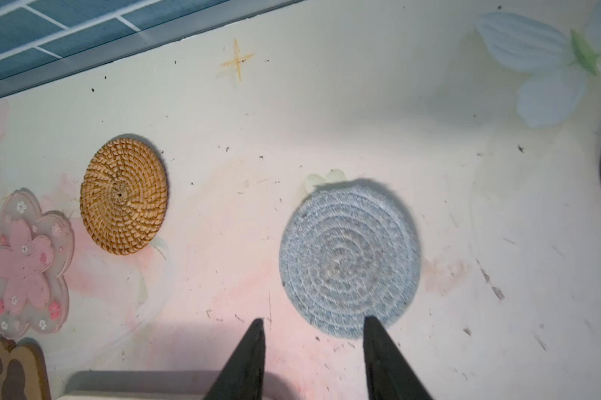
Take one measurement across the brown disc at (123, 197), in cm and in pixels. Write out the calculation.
Physical span ≈ 10.8 cm
Edges: (123, 138), (123, 254)
Span in pixels = 254 - 138 = 116 px
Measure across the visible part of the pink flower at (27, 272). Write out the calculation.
Physical span ≈ 9.9 cm
Edges: (11, 222), (39, 307)
Span in pixels = √((39 - 11)² + (307 - 222)²) = 89 px
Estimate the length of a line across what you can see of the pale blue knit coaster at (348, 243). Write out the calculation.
Physical span ≈ 10.9 cm
Edges: (280, 273), (419, 250)
Span in pixels = √((419 - 280)² + (273 - 250)²) = 141 px
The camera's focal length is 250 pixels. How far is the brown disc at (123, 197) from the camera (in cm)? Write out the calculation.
Distance = focal length × physical span / span in pixels = 250 × 10.8 / 116 = 23.3 cm
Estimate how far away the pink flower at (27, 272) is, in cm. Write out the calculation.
Distance = focal length × physical span / span in pixels = 250 × 9.9 / 89 = 27.8 cm
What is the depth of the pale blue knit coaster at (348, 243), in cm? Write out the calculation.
Distance = focal length × physical span / span in pixels = 250 × 10.9 / 141 = 19.3 cm
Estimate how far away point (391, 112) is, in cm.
19.4
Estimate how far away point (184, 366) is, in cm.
23.1
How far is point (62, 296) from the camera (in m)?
0.272
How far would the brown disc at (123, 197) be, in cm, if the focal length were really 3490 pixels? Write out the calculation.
Distance = focal length × physical span / span in pixels = 3490 × 10.8 / 116 = 324.9 cm
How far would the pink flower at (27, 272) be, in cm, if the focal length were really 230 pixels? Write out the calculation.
Distance = focal length × physical span / span in pixels = 230 × 9.9 / 89 = 25.6 cm
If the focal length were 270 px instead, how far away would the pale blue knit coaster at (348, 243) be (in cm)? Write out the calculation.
Distance = focal length × physical span / span in pixels = 270 × 10.9 / 141 = 20.9 cm
